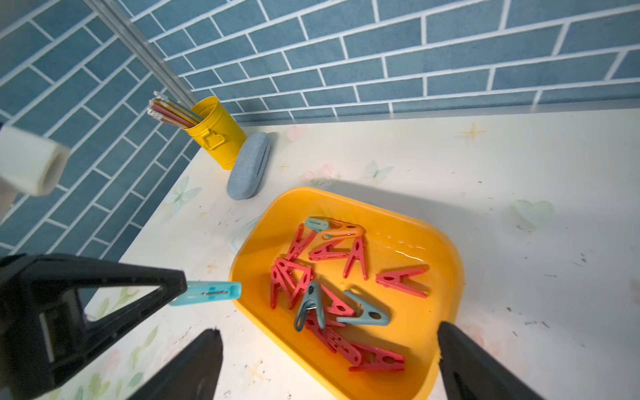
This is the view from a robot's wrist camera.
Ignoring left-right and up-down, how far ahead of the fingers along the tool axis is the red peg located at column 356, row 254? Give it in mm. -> 178
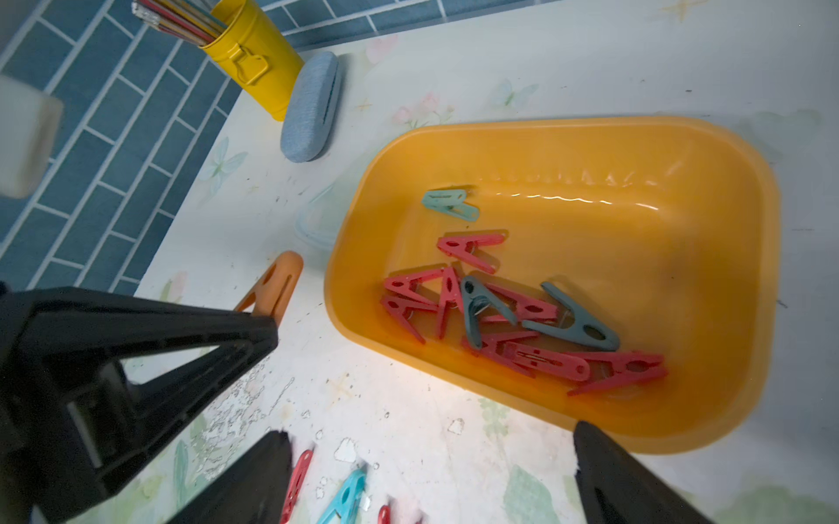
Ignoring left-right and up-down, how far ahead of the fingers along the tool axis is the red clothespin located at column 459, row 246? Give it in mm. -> 172
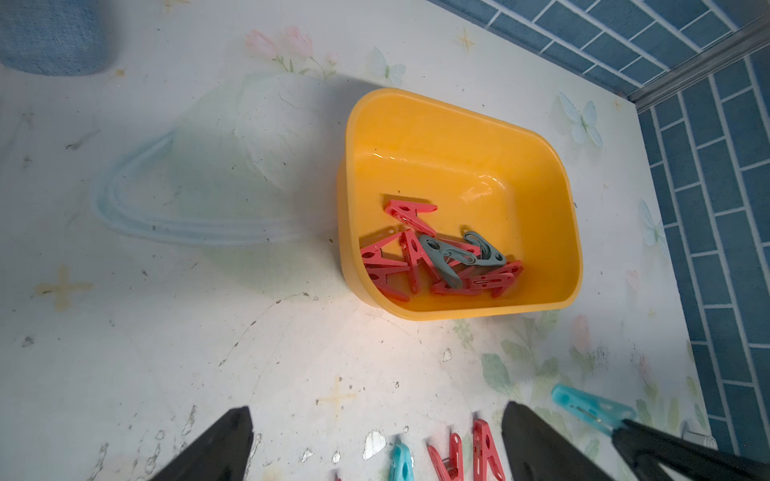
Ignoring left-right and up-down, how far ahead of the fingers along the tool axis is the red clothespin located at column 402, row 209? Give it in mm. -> 188
